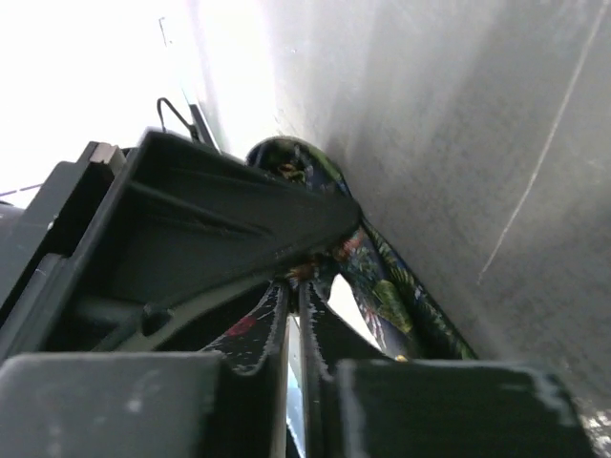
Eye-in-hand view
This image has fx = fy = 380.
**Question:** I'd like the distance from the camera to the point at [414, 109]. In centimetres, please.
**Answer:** 9.3 centimetres.

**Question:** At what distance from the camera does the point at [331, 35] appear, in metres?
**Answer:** 0.119 metres.

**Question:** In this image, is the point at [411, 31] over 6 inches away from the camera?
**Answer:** No.

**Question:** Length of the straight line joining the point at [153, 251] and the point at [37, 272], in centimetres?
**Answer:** 3.1 centimetres.

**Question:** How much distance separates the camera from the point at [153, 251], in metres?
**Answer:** 0.119 metres.

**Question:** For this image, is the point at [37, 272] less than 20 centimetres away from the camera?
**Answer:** Yes.

